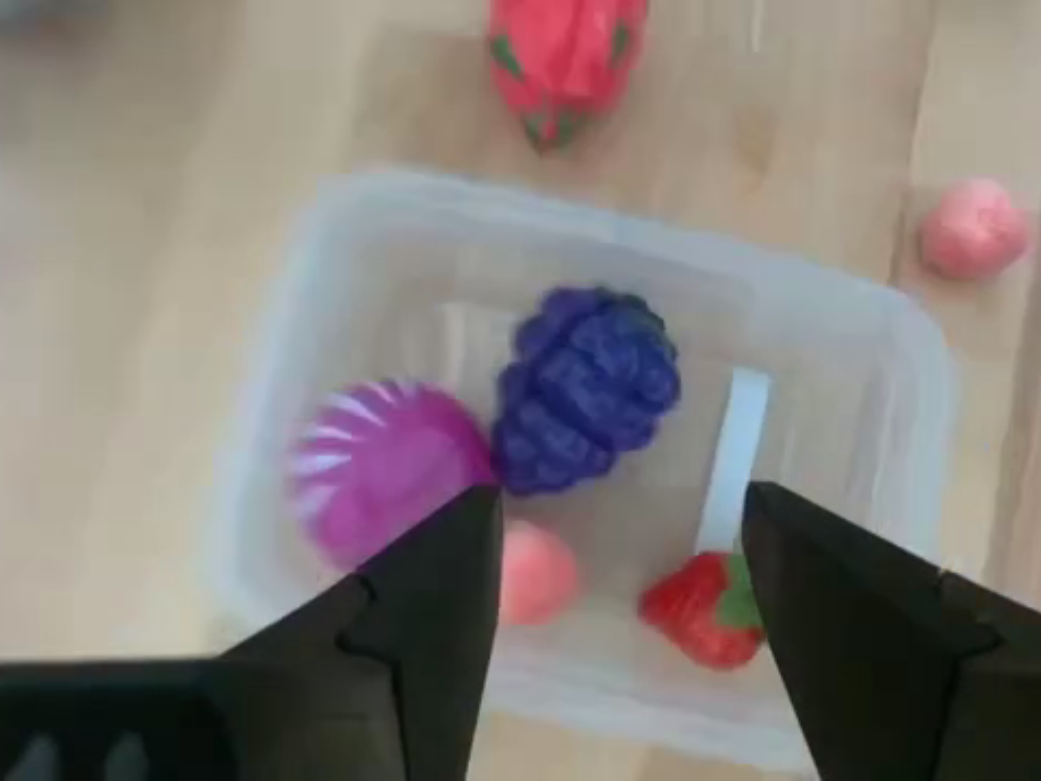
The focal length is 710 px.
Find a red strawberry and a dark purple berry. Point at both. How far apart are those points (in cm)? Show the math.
Red strawberry: pixel (705, 612), depth: about 19.0 cm
Dark purple berry: pixel (588, 389), depth: about 18.0 cm
Difference across the image: about 6.8 cm
Depth difference = 19.0 - 18.0 = 1.0 cm
Straight-line distance = sqrt(difference across the image^2 + depth difference^2) = sqrt(6.8^2 + 1.0^2) = 6.9 cm
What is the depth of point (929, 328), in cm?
17.7
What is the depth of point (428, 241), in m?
0.21
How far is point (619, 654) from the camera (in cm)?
21.7
